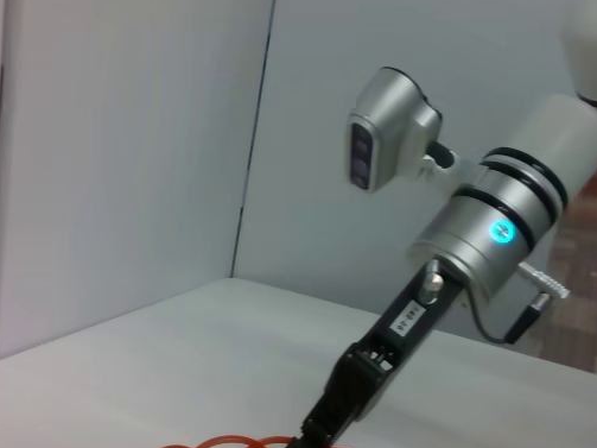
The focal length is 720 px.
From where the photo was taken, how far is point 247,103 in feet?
2.95

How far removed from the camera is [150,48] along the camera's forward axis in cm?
67.5

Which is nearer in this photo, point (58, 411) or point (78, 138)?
point (58, 411)

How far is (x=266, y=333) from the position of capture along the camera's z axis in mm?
760

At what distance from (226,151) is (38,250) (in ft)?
1.08

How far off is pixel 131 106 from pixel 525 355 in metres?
0.51

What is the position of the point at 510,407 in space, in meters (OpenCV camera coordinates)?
(0.194, 0.168, 0.671)

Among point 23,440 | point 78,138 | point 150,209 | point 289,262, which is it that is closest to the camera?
point 23,440

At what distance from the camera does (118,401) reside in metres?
0.55

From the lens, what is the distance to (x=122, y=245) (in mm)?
708

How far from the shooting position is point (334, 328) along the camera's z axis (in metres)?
0.81

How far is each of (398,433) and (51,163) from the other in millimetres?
352

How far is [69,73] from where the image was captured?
0.58 meters

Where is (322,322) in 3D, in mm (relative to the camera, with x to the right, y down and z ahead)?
(27, 113, 826)

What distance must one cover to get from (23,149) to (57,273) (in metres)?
0.13

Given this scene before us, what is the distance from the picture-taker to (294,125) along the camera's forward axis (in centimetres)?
93.0

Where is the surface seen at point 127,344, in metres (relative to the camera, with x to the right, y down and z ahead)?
(-0.158, 0.111, 0.663)

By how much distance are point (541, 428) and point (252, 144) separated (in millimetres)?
503

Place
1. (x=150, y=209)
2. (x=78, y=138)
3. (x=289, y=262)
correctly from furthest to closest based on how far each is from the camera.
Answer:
(x=289, y=262) → (x=150, y=209) → (x=78, y=138)

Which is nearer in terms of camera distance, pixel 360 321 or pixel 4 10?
pixel 4 10

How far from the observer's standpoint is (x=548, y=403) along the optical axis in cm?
69.4

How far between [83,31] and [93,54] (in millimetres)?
21
